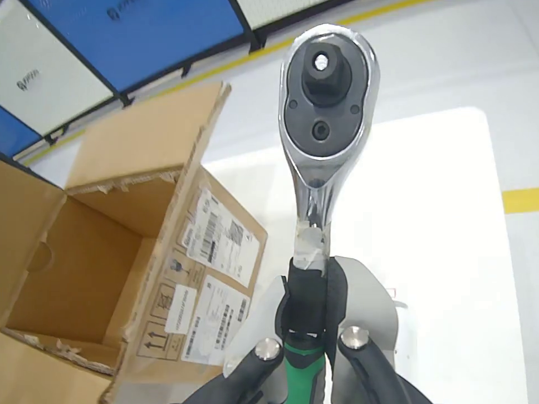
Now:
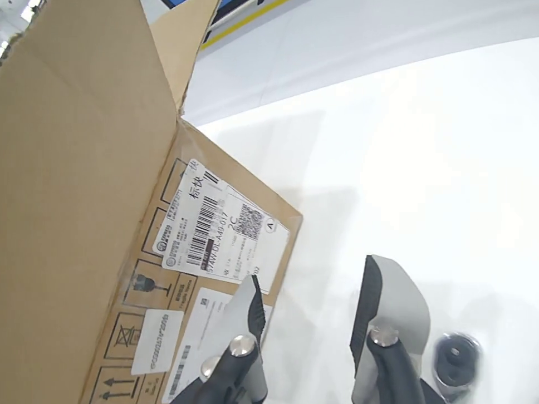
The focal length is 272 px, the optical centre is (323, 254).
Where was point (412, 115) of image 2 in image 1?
hidden
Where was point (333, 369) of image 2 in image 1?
hidden
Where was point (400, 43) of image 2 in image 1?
hidden
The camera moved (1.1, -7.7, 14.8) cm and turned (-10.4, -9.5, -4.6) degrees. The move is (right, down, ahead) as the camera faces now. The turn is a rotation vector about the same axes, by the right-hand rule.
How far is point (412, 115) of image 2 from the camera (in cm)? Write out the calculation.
Match in image 1: hidden, so can't triangulate
Estimated depth ≈ 26.9 cm
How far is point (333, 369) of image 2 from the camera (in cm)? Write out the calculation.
Match in image 1: hidden, so can't triangulate
Estimated depth ≈ 24.4 cm
